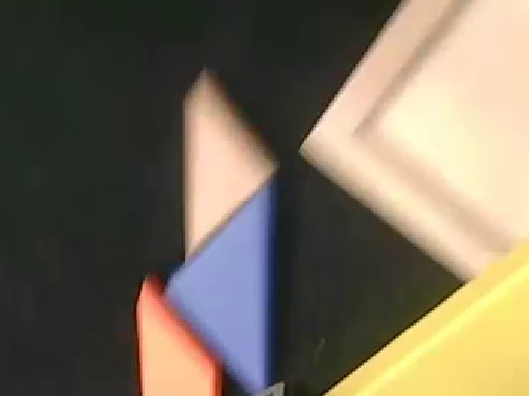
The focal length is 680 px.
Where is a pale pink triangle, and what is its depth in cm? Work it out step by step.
Pixel: (221, 145)
Edge pixels: (185, 163), (273, 161)
Size in pixels = sqrt((273 - 185)^2 + (163 - 161)^2) = 88 px
Actual size ≈ 2.7 cm
Distance from the camera = focal length * actual size / size in pixels = 680 * 2.7 / 88 = 20.9 cm
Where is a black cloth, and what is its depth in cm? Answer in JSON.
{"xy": [3, 130], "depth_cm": 22.0}
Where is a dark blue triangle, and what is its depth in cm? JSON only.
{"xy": [234, 294], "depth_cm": 20.9}
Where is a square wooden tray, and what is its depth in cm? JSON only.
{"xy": [383, 161], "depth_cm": 19.3}
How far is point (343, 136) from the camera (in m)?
0.194
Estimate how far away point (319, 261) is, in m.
0.209
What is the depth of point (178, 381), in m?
0.223
